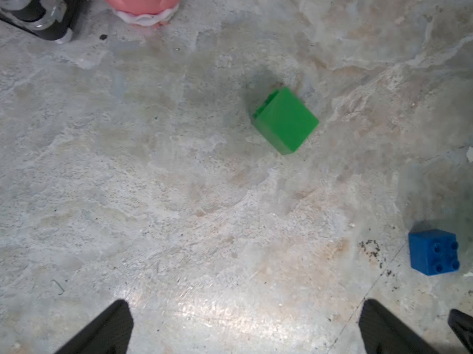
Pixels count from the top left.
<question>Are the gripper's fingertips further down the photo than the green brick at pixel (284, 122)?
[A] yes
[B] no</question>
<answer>A</answer>
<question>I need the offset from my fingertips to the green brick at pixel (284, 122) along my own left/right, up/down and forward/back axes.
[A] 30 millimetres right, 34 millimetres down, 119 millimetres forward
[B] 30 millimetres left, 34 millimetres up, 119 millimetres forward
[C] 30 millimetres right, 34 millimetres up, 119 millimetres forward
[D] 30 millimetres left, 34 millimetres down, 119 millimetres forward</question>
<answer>C</answer>
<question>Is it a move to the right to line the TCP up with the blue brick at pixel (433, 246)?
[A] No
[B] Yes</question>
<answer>B</answer>
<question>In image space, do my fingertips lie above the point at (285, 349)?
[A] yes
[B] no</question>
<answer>A</answer>
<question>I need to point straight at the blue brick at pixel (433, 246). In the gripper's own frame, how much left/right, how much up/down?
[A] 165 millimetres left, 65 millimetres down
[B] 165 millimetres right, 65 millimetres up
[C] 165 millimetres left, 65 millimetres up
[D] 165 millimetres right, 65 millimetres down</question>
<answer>D</answer>
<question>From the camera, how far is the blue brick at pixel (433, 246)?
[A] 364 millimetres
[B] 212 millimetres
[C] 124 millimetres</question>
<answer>B</answer>
